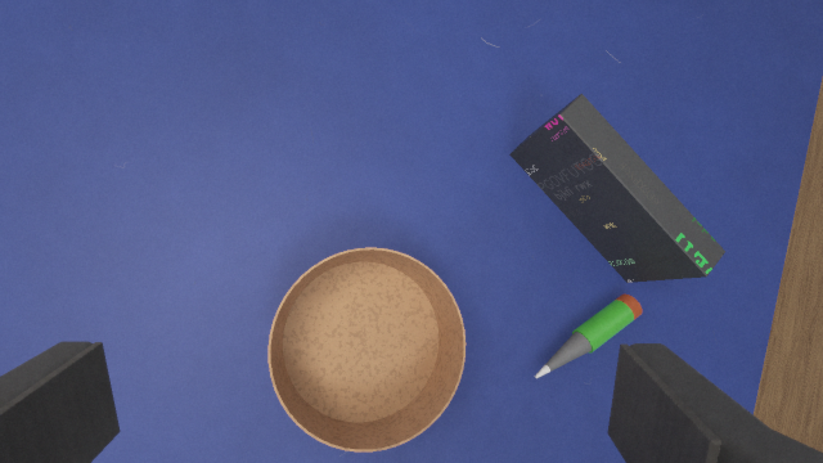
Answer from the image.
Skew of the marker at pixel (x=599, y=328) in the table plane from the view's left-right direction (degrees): 31
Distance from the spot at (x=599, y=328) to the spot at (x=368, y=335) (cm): 15.5
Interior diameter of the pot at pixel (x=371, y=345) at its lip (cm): 10.3
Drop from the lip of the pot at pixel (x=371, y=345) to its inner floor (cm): 4.2
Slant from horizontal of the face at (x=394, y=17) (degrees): 0
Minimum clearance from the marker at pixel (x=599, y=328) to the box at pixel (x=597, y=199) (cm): 1.2
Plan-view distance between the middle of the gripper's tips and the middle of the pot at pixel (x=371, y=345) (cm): 1.9
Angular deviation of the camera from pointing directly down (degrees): 16
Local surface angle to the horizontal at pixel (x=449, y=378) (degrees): 88
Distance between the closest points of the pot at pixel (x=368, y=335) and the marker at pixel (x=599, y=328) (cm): 6.3
